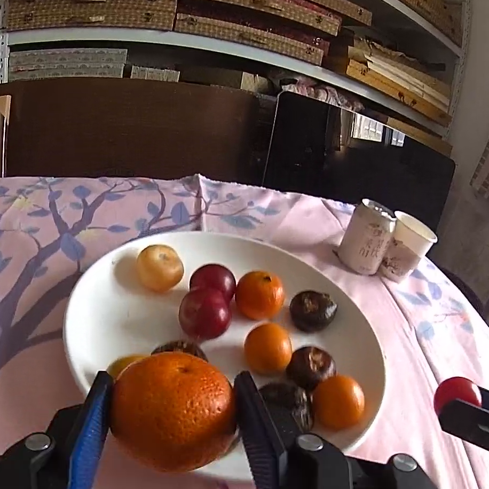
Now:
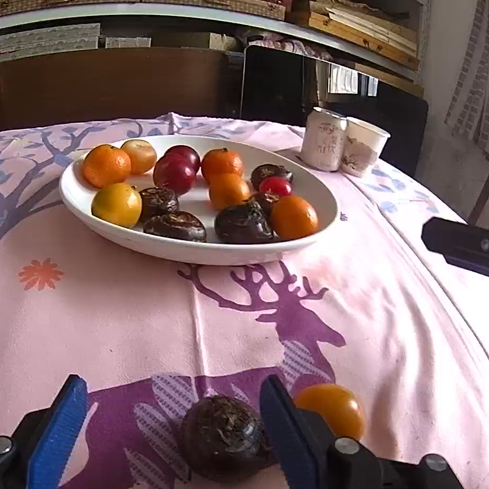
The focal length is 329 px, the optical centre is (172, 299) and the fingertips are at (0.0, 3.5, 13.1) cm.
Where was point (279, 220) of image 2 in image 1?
[323, 404]
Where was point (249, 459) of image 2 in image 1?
out of view
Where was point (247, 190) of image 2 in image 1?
[289, 347]
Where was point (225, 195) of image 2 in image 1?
[264, 358]
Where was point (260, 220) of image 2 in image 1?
[304, 414]
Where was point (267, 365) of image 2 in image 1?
out of view
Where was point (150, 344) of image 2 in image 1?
out of view
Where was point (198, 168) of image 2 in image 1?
[232, 296]
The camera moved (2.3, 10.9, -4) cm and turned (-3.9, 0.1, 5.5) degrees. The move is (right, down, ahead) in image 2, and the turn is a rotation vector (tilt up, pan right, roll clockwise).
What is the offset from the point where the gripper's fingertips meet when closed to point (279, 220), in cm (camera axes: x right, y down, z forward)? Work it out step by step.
Same point in image 1: (323, 404)
Lens distortion: too large to triangulate
Estimated depth ≈ 23.7 cm
Right of the camera ≈ 8.2 cm
Down from the camera ≈ -6.1 cm
From the fingertips = (right, down, depth) - fingertips = (8.2, -6.1, 23.7) - (0.0, 3.5, 13.1) = (8.2, -9.6, 10.6) cm
Between the fingers? no
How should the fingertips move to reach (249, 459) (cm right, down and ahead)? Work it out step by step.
Same point in image 1: out of view, so can't triangulate
Estimated depth ≈ 12.1 cm
Right of the camera ≈ 3.2 cm
Down from the camera ≈ 6.6 cm
From the fingertips = (right, down, depth) - fingertips = (3.2, 6.6, 12.1) - (0.0, 3.5, 13.1) = (3.2, 3.1, -1.0) cm
Between the fingers? no
